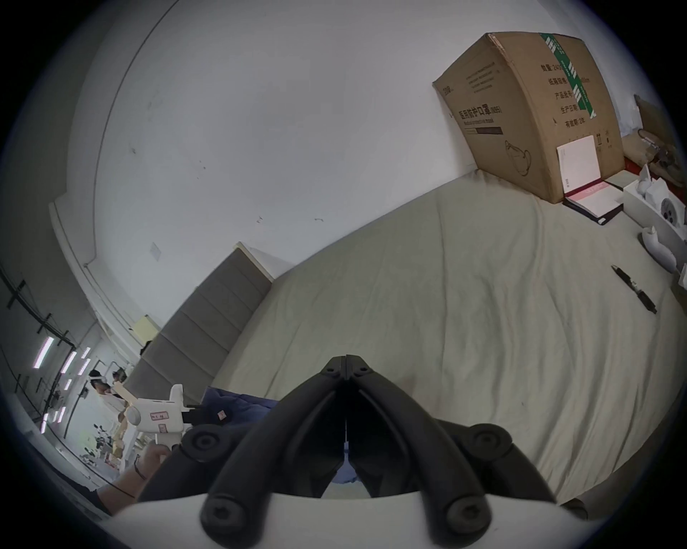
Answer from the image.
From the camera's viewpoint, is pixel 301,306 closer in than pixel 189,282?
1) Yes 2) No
1
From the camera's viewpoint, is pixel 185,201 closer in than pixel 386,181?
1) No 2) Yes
1
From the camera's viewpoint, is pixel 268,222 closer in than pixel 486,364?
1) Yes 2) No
2
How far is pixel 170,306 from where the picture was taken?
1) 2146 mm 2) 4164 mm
1
